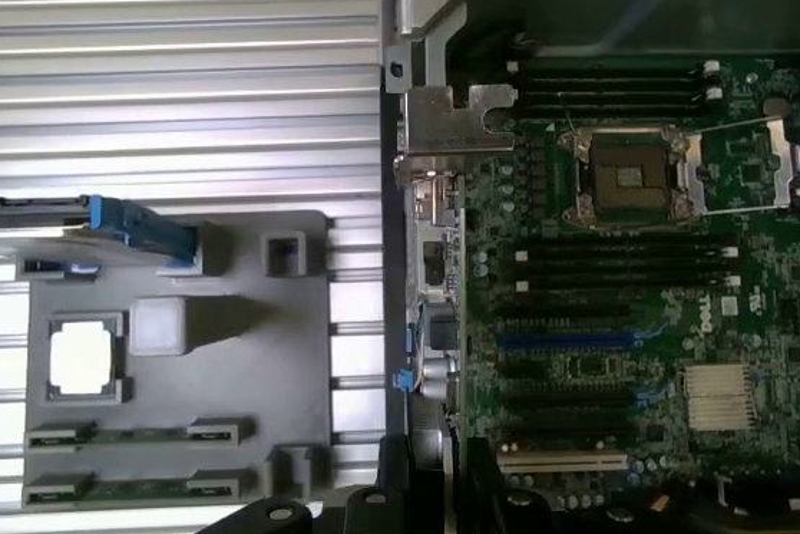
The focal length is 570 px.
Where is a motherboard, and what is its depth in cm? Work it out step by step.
Location: (647, 345)
Opposite edges: (644, 60), (653, 484)
Span in the image = √((653 − 644)² + (484 − 60)²) = 424 px
Actual span ≈ 30.5 cm
Depth = focal length × actual span / span in the image = 570 × 30.5 / 424 = 41.0 cm
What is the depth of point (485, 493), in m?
0.104
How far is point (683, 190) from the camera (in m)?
0.404
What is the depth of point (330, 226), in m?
0.427
